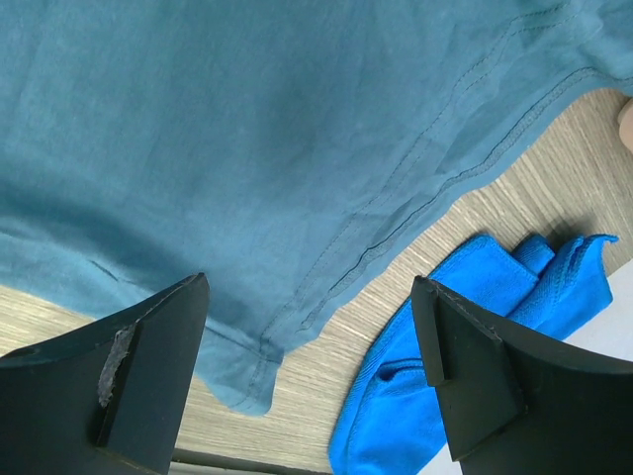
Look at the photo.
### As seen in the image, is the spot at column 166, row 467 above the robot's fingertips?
no

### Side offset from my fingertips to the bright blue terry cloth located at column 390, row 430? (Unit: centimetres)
right: 6.3

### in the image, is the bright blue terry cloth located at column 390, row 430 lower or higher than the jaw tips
lower

